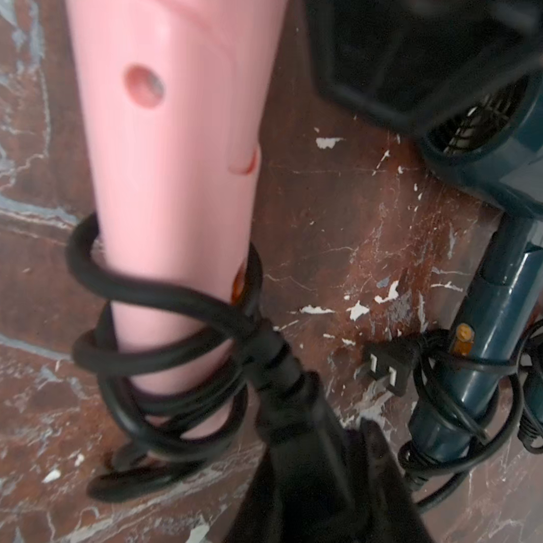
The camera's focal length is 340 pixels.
Q1. I'm about to grab the plug. How wide is it? (Unit: centimeters)
A1. 2.7 cm

